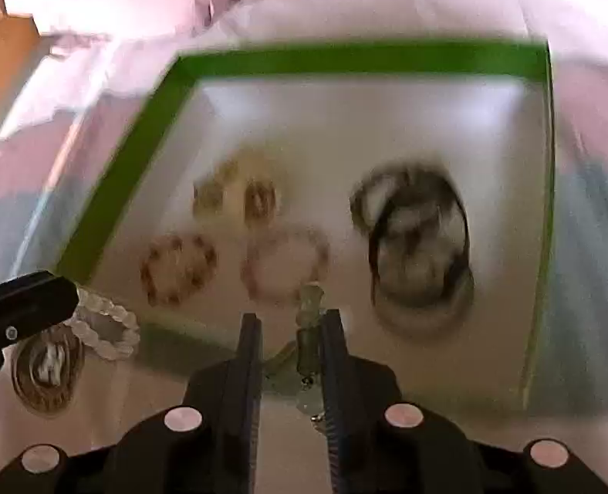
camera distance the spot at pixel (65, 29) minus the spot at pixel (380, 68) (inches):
8.3
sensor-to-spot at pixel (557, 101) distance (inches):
11.5
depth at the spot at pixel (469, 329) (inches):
9.6
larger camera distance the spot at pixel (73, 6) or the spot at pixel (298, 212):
spot at pixel (73, 6)
